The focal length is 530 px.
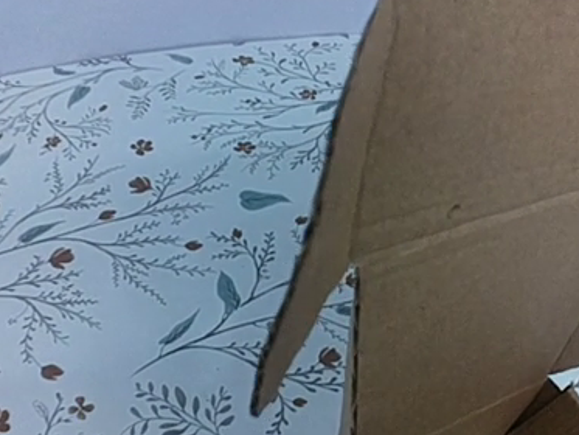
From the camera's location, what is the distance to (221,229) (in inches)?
12.69

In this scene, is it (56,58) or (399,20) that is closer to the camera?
(399,20)

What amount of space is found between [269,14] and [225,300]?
0.309 m

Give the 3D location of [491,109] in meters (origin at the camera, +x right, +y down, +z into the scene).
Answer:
(0.033, -0.018, 0.082)

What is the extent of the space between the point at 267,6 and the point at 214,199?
234 millimetres

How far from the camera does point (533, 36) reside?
2.92 inches

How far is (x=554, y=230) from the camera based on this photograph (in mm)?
116

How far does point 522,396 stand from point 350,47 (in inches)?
15.52

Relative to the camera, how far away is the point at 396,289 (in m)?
0.106

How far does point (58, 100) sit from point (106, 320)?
8.69 inches

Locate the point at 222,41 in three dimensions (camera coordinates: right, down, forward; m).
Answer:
(-0.066, -0.168, 0.486)

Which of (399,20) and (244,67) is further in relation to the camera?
(244,67)

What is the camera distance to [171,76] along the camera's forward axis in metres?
0.436

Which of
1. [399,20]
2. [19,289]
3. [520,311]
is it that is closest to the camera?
[399,20]

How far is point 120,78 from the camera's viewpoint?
429 mm

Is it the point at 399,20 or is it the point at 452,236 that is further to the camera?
the point at 452,236

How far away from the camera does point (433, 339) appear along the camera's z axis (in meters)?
0.126

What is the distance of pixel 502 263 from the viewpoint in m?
0.116

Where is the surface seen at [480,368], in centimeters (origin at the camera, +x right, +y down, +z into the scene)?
(5.9, 4.7, 15.2)

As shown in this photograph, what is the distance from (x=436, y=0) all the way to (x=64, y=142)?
35.6 centimetres

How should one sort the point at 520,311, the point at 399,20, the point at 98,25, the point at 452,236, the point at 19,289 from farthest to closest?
the point at 98,25 > the point at 19,289 > the point at 520,311 > the point at 452,236 > the point at 399,20

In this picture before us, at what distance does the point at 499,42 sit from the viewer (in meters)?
0.073

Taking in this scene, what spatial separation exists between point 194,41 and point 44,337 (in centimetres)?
31.9
